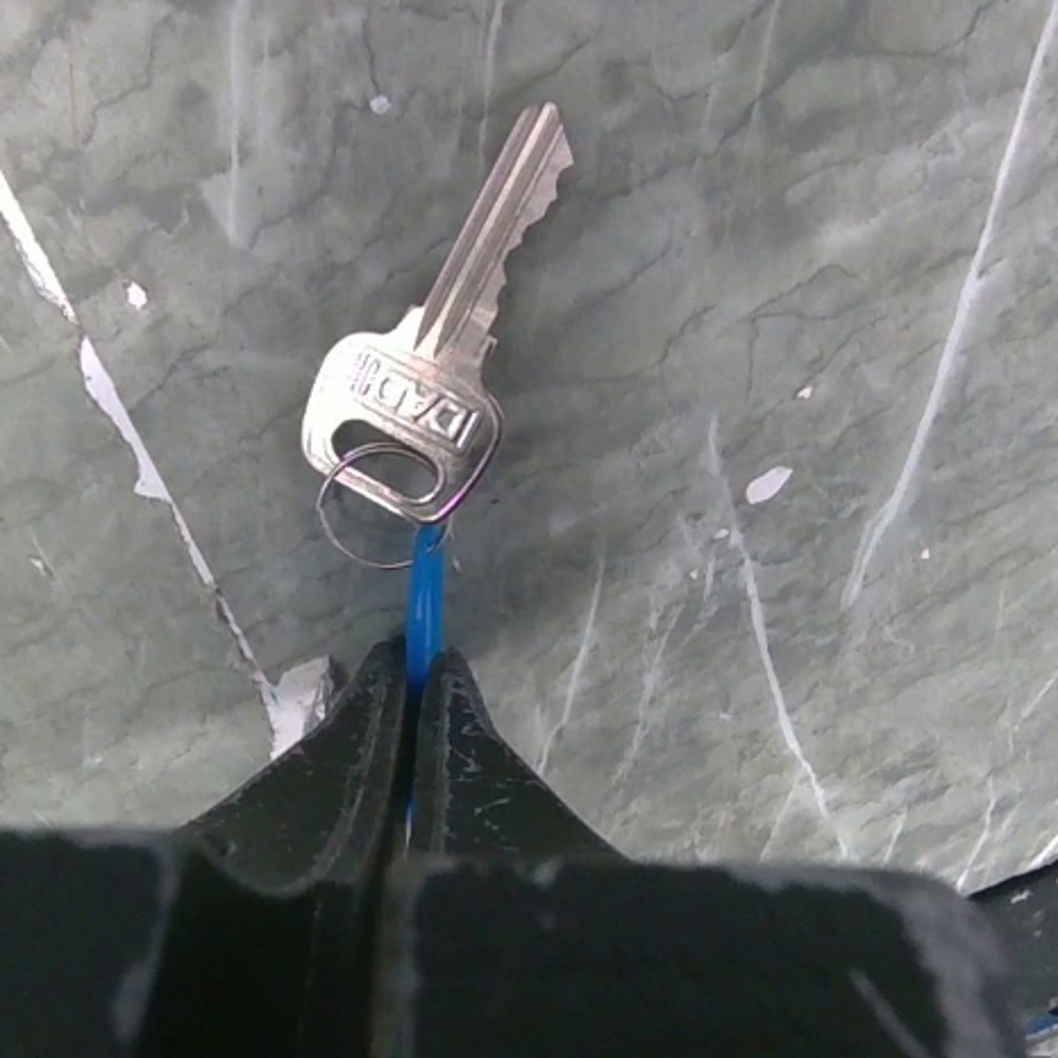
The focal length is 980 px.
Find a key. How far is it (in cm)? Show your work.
Location: (398, 384)
Edge pixels: (364, 496), (556, 112)
Span in the image = sqrt((556 - 364)^2 + (496 - 112)^2) = 429 px
Actual span: about 5.5 cm
Depth = focal length * actual span / span in the image = 980 * 5.5 / 429 = 12.6 cm
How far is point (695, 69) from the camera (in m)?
0.12
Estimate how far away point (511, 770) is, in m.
0.10
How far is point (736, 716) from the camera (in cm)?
18.0
